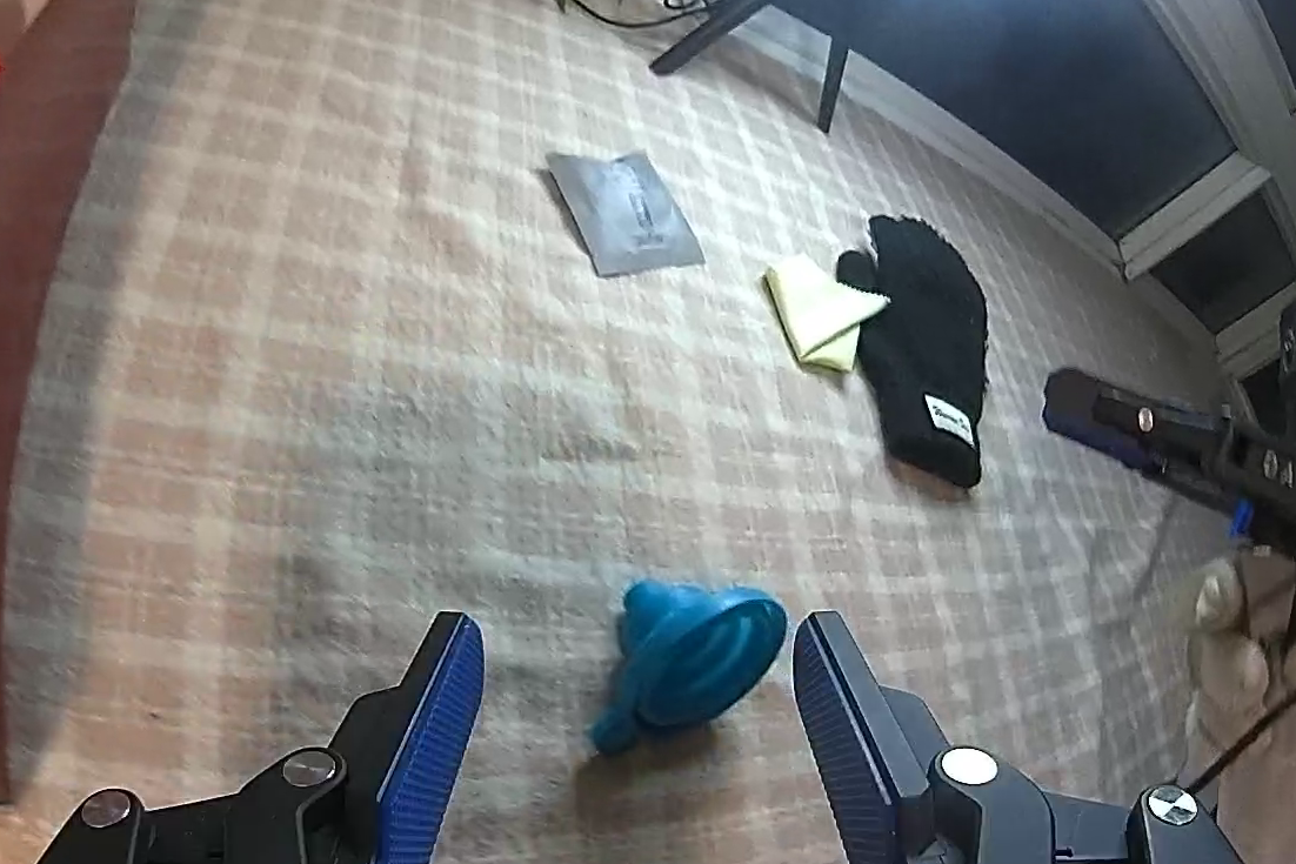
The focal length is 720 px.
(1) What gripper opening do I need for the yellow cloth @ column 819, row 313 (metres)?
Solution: 0.060 m
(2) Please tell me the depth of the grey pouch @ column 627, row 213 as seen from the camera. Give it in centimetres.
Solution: 34.8 cm
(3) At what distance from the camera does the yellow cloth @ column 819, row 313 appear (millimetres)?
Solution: 385 mm
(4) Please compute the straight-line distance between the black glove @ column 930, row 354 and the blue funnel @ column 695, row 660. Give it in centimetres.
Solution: 27.5 cm
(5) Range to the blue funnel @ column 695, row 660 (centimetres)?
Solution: 22.2 cm
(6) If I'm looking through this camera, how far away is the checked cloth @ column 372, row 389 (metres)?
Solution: 0.243 m
